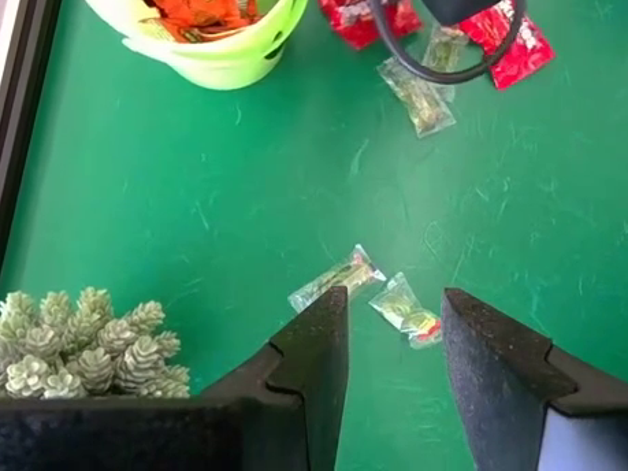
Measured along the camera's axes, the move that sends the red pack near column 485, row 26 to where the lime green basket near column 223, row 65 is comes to 20.8 cm left, 7.2 cm down and 9.9 cm back.
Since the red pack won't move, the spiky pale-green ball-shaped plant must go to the right in the image to meet it.
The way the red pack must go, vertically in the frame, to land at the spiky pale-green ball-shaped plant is down.
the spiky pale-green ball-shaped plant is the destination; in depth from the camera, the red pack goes closer
